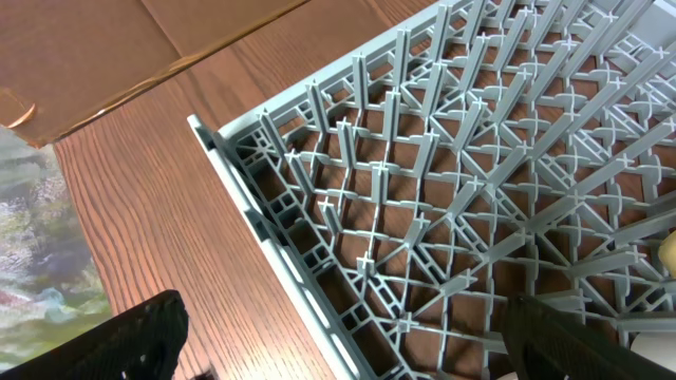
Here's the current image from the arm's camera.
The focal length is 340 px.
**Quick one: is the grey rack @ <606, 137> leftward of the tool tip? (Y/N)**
N.

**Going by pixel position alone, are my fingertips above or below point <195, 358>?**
The fingertips appear above point <195, 358> in the frame.

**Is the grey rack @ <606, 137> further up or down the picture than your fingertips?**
In the picture, the grey rack @ <606, 137> appears further up.

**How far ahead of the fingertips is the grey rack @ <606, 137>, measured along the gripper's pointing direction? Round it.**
About 11 in along the axis.

